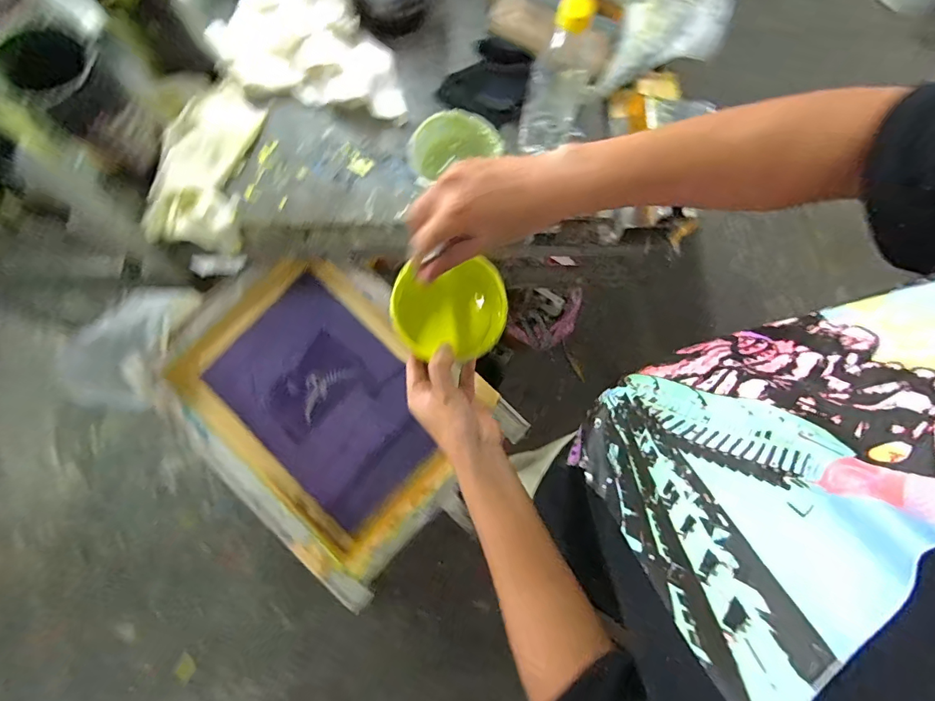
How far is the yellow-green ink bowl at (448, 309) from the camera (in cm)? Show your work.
Edges: (389, 309), (508, 309)
Real span: about 12.5 cm
Span in the image = 508 - 389 = 119 px
Focal length: about 450 px
Distance from the camera = focal length * real span / span in the image = 450 * 12.5 / 119 = 47.3 cm
